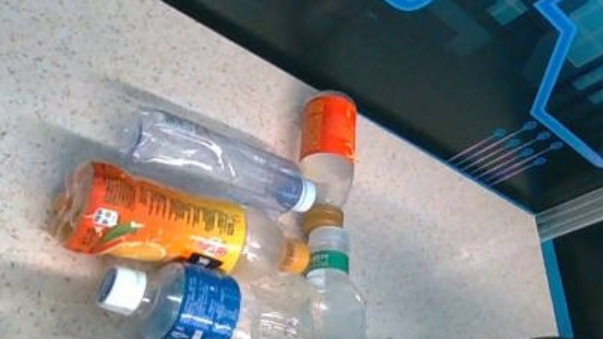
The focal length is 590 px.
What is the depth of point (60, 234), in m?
0.391
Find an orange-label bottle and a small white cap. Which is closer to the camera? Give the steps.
Orange-label bottle: at (119, 213), depth ~ 38.8 cm
Small white cap: at (308, 191), depth ~ 55.8 cm
Compare the depths: 38.8 < 55.8
Closer: orange-label bottle
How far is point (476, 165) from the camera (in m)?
0.896
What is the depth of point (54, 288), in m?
0.397
